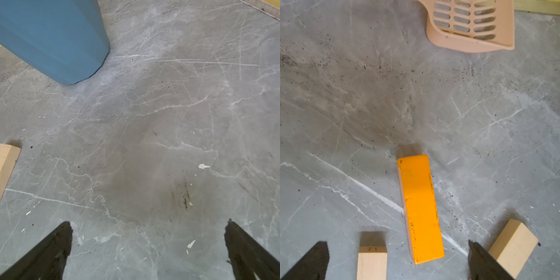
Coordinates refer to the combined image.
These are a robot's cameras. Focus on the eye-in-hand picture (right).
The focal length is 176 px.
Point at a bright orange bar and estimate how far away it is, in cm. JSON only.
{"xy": [420, 209], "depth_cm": 16.0}
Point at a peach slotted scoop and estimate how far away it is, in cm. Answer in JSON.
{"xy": [471, 24], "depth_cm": 19.7}
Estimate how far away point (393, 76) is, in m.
0.188
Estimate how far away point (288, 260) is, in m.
0.151
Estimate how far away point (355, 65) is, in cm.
18.3
